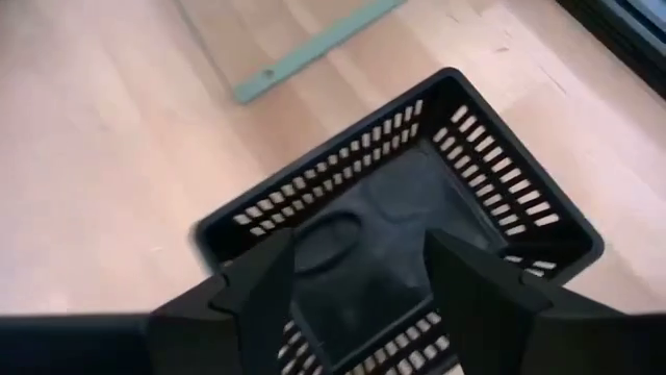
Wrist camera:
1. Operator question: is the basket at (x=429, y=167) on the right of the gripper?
yes
